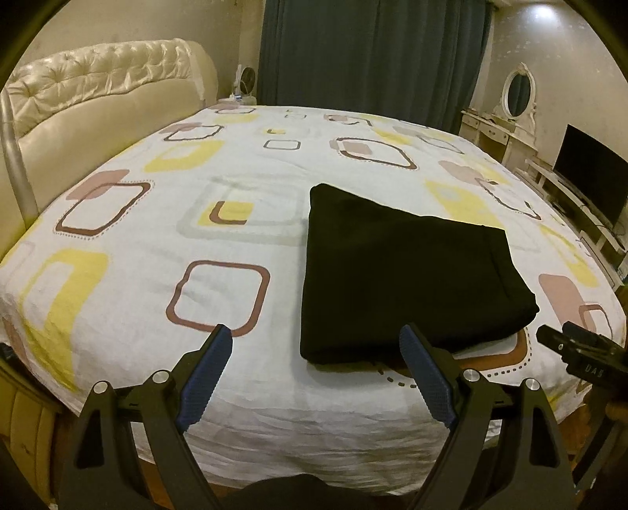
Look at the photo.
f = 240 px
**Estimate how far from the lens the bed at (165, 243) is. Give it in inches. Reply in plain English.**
About 12.0 inches from the camera.

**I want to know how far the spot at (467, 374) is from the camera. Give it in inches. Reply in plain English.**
Estimated at 2.7 inches.

